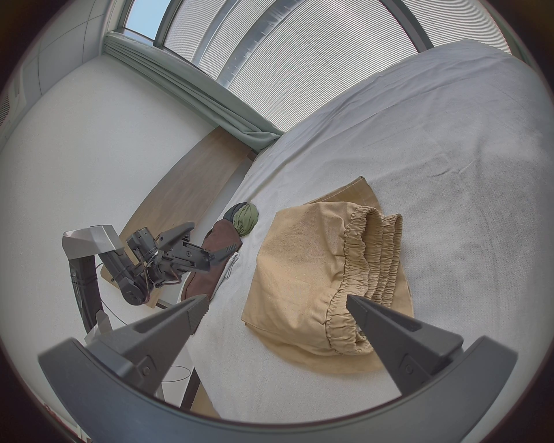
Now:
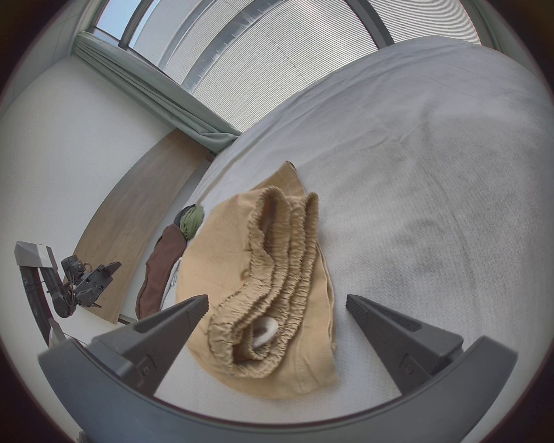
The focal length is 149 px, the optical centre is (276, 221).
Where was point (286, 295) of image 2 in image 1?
[379, 292]
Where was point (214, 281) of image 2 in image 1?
[300, 279]
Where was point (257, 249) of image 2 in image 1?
[356, 256]
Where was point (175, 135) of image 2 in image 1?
[218, 133]
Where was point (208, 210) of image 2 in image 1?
[263, 209]
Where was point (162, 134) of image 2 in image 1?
[205, 131]
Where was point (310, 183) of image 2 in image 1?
[384, 200]
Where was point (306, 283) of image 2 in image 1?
[393, 283]
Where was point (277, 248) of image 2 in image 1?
[370, 256]
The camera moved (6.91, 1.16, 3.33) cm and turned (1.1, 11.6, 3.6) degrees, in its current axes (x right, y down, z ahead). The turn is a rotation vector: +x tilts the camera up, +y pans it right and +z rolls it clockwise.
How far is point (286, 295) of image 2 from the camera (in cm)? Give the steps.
In image 1: (379, 292)
Lens distortion: too large to triangulate
Depth ≈ 10.1 cm
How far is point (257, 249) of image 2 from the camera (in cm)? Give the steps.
In image 1: (356, 256)
Lens distortion: too large to triangulate
Depth ≈ 11.6 cm
